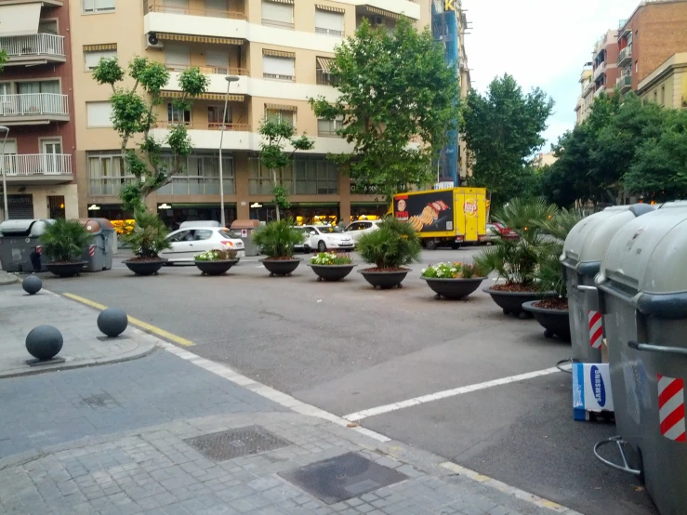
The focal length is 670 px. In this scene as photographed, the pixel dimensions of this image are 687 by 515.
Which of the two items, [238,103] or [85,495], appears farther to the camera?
[238,103]

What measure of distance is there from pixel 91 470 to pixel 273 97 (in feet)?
120

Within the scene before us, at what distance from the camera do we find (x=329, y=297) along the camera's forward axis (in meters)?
15.5

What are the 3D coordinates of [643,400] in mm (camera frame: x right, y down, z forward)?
(1803, 857, 4039)

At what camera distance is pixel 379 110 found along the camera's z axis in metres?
39.8

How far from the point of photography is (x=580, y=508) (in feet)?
14.3

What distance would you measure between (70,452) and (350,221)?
39.8 meters

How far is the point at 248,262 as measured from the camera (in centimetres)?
2730

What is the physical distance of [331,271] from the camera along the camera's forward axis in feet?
60.7

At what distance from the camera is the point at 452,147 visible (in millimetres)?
59750

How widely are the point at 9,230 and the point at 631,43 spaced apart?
5804 cm

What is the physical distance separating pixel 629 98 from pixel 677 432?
45.0 m

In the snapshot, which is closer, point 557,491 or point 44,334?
point 557,491

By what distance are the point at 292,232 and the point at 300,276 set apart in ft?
4.69

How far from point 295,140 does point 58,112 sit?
13.4 metres

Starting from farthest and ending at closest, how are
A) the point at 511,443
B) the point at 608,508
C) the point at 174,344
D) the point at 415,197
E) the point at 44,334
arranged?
the point at 415,197 → the point at 174,344 → the point at 44,334 → the point at 511,443 → the point at 608,508

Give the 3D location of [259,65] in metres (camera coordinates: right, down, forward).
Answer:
(-4.83, -11.09, 38.88)

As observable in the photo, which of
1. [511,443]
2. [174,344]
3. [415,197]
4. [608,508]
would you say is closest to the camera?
[608,508]

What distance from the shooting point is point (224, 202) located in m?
40.7

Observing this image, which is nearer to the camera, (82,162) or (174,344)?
(174,344)

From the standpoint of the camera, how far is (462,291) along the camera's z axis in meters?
14.2

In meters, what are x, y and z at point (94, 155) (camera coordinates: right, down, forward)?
(-14.40, -5.88, 38.88)

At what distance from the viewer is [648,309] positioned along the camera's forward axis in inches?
140
